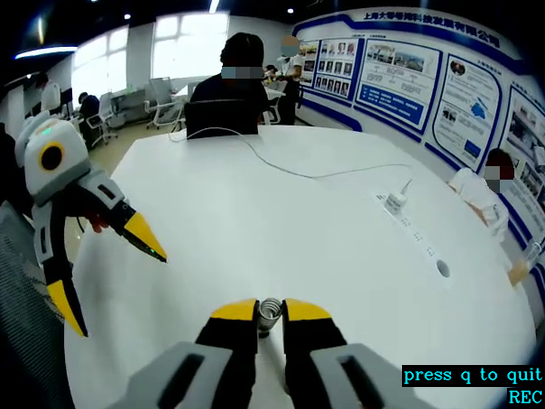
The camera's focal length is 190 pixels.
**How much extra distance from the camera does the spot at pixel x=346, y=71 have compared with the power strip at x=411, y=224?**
About 1.935 m

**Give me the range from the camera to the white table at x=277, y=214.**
About 0.296 m

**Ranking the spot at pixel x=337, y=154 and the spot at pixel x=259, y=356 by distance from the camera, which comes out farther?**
The spot at pixel x=337, y=154

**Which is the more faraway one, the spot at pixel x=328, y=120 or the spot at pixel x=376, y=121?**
The spot at pixel x=328, y=120

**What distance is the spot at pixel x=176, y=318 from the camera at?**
About 0.151 m

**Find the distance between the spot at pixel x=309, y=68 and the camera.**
About 3.072 m

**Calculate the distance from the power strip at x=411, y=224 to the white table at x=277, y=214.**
About 0.286 m

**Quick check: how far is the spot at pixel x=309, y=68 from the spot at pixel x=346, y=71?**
About 1.148 m

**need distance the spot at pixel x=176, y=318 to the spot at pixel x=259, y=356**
About 0.092 m

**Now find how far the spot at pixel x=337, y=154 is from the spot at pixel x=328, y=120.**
About 2.920 m

